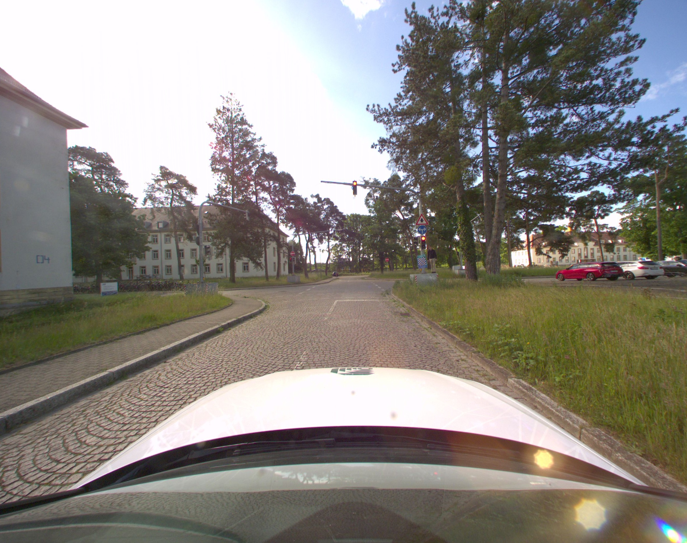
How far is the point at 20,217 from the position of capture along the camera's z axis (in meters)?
14.6

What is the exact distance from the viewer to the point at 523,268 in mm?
31944

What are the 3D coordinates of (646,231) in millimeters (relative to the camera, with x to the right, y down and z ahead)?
(87484, -11005, 75445)

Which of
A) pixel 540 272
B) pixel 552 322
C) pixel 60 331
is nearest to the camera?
pixel 552 322

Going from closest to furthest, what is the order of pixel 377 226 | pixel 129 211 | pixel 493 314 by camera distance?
pixel 493 314
pixel 129 211
pixel 377 226

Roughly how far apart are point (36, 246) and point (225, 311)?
14769 mm

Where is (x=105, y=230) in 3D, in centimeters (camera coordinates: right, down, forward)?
(-2535, -411, 2688)

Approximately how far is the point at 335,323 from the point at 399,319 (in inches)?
80.7

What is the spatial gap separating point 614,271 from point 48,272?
37.5m

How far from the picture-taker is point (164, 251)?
190 feet

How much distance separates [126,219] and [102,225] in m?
2.56

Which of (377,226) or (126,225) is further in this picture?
(377,226)

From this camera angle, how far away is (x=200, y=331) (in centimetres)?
683

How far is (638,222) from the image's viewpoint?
78.8 metres

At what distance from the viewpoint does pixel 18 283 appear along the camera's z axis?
570 inches

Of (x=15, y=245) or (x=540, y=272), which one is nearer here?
(x=15, y=245)

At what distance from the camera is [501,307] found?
4975 millimetres

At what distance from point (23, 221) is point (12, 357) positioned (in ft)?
55.2

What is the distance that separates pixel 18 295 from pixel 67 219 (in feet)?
17.5

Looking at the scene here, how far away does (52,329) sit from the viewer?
6.36 m

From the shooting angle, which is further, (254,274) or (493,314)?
(254,274)

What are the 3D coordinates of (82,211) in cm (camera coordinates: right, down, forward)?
(-2890, -630, 2793)

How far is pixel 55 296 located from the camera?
16.2 metres
